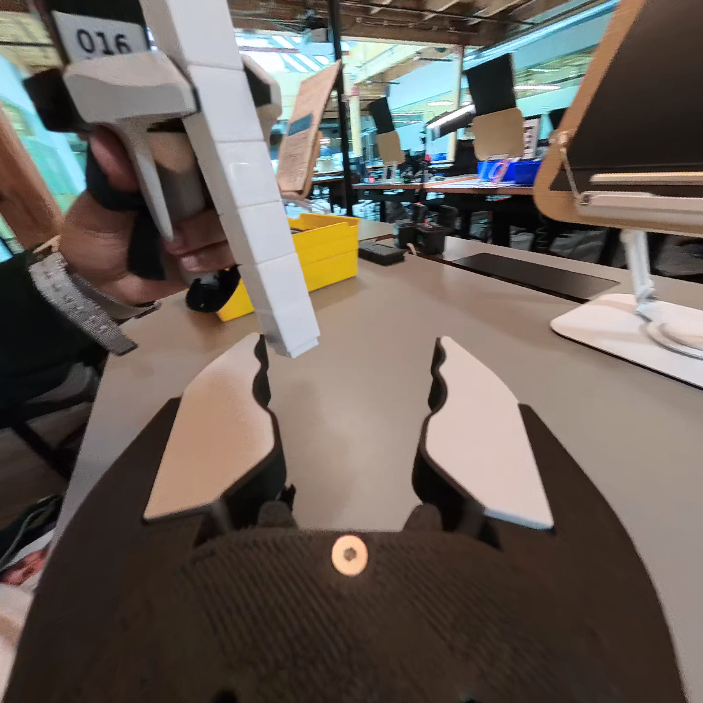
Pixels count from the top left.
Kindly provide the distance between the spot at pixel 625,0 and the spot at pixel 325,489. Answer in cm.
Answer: about 48.6 cm
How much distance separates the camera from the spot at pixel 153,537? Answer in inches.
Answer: about 2.2 in
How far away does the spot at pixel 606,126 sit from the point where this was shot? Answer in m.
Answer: about 0.261 m
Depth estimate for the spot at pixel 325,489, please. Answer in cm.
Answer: about 20.3 cm
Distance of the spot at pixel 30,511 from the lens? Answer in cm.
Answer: about 28.9 cm
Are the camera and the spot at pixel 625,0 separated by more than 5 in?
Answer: yes
